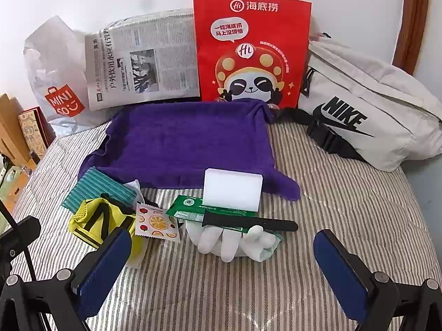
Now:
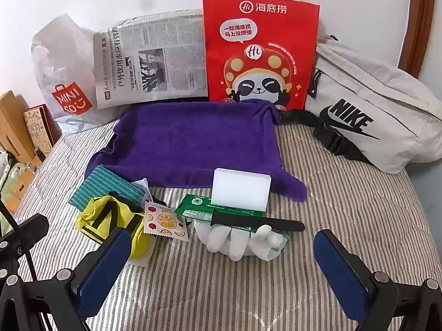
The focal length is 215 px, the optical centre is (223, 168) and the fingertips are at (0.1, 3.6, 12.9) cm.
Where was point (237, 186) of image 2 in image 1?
[228, 186]
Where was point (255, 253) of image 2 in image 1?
[247, 254]
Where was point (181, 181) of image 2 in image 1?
[173, 182]
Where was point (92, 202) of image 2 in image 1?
[84, 204]
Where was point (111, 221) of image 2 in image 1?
[103, 223]
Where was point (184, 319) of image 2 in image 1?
[177, 321]
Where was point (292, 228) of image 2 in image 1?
[285, 228]
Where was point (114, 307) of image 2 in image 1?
[108, 310]
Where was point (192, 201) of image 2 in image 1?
[184, 202]
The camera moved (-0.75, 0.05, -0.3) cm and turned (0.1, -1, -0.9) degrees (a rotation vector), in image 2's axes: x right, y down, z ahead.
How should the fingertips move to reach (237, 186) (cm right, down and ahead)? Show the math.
Same point in image 1: (228, 186)
Lens distortion: small
Without the rotation = (228, 186) rotated by (-0.1, 1, 0.9) degrees = (231, 186)
Shift in x = 231 - 237 = -6 px, too small to triangulate
Estimated depth ~ 30.0 cm
Right of the camera = (x - centre x) * depth / focal length = (237 - 223) * 30.0 / 215 = 2.0 cm
Down from the camera = (y - centre y) * depth / focal length = (186 - 168) * 30.0 / 215 = 2.5 cm
Offset = (right, down, depth) - fingertips = (2.0, 2.5, 30.0) - (0.1, 3.6, 12.9) = (1.9, -1.1, 17.1) cm
Is that point where the fingertips would close? no
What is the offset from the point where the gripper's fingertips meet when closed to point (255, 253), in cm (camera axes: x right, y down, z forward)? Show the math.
Same point in image 1: (247, 254)
Lens distortion: small
Without the rotation = (247, 254) rotated by (-0.1, 1, 0.9) degrees = (249, 255)
Shift in x = 249 - 255 = -6 px, too small to triangulate
Estimated depth ~ 25.1 cm
Right of the camera ~ 4.0 cm
Down from the camera ~ 10.6 cm
Offset = (right, down, depth) - fingertips = (4.0, 10.6, 25.1) - (0.1, 3.6, 12.9) = (3.9, 7.0, 12.2) cm
Is that point where the fingertips would close? no
